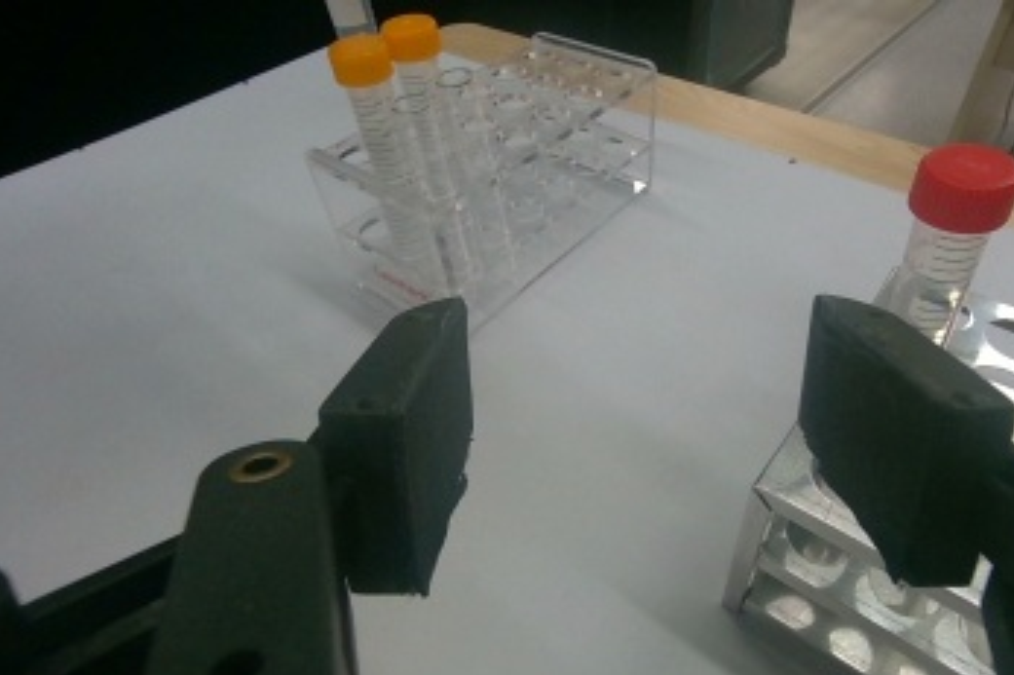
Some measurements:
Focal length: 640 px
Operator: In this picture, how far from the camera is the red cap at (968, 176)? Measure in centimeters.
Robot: 13.5 cm.
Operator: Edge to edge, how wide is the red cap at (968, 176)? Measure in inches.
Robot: 0.8 in.
